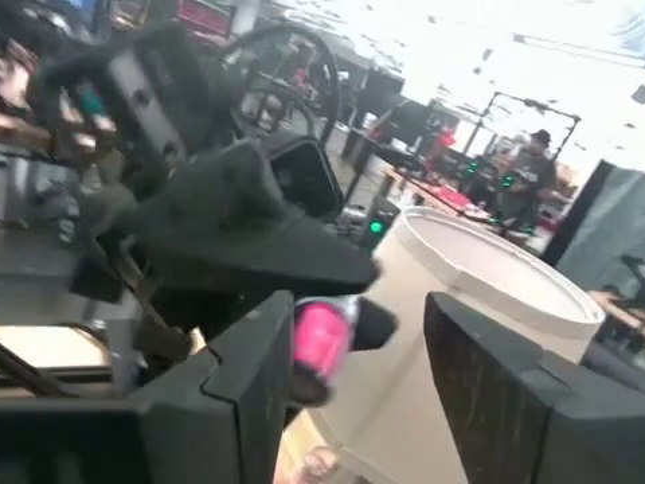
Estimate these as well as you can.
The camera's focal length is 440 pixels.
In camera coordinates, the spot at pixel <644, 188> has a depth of 319cm.
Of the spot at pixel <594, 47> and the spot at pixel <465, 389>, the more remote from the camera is the spot at pixel <594, 47>.
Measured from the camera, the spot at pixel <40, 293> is 184cm away.
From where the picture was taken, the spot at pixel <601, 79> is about 360cm away.
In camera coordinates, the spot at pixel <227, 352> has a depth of 7cm.
